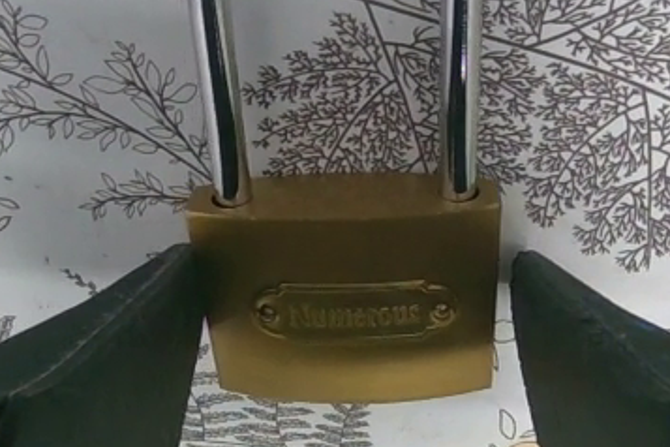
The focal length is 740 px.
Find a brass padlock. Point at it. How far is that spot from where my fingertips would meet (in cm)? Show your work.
Where the fingertips would meet: pixel (355, 267), depth ≈ 14.9 cm
Brass padlock: pixel (353, 282), depth ≈ 13.7 cm
Ahead = object depth − fingertip depth = 13.7 − 14.9 = -1.2 cm
Right of the fingertips ≈ 0.0 cm
Down from the fingertips ≈ 0.1 cm
Straight-line distance = √(ahead² + right² + down²) = √((-1.2)² + 0.0² + 0.1²) = 1.2 cm
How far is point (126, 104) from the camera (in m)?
0.13
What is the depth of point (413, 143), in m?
0.14
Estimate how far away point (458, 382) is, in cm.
14.9
